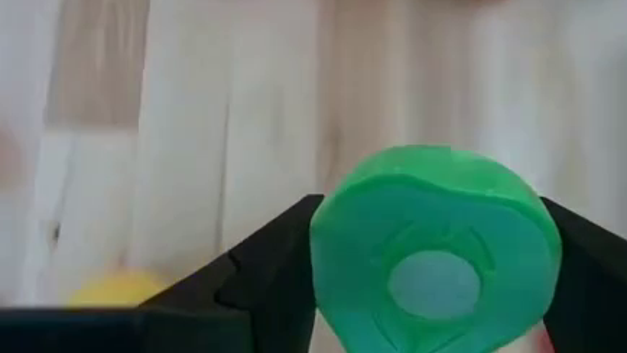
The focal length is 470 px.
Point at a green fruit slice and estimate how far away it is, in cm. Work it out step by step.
Position in the image: (435, 264)
Endpoints: (333, 327), (528, 185)
Apparent span = √((528 − 333)² + (327 − 185)²) = 241 px
Physical span ≈ 4.6 cm
Depth = focal length × physical span ÷ apparent span = 470 × 4.6 ÷ 241 = 9.0 cm
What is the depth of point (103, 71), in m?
0.234
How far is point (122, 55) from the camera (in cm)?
23.6
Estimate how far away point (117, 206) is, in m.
0.220
